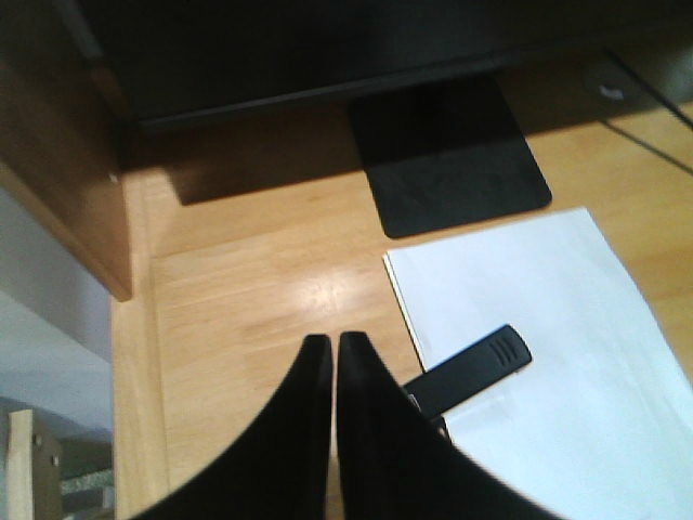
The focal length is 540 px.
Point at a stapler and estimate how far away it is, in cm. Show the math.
Pixel: (471, 372)
Endpoints: (457, 354), (480, 391)
Apparent span = √((480 − 457)² + (391 − 354)²) = 44 px
Real span ≈ 3.0 cm
Depth = focal length × real span / apparent span = 540 × 3.0 / 44 = 36.8 cm
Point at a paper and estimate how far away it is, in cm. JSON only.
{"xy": [552, 337], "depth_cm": 45.9}
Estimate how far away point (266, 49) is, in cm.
36.3
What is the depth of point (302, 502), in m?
0.06
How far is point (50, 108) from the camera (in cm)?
40.8
